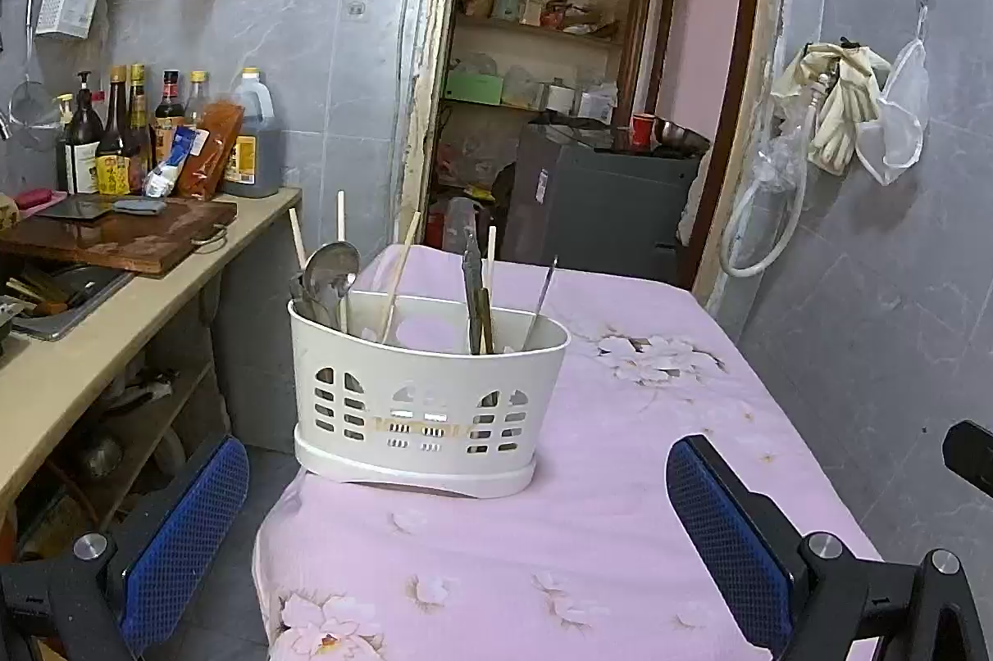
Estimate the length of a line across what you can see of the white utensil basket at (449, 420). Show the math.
True size ~ 17.3 cm
Edge pixels: (295, 378), (546, 408)
Size in the image = sqrt((546 - 295)**2 + (408 - 378)**2) = 253 px
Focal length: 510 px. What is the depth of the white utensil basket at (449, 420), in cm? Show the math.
Depth = focal length * true size / size in the image = 510 * 17.3 / 253 = 34.9 cm
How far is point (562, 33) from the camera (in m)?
1.999
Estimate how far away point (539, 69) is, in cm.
212.4
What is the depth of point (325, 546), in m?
0.285
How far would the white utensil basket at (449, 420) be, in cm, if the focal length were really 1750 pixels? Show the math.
Depth = focal length * true size / size in the image = 1750 * 17.3 / 253 = 119.7 cm
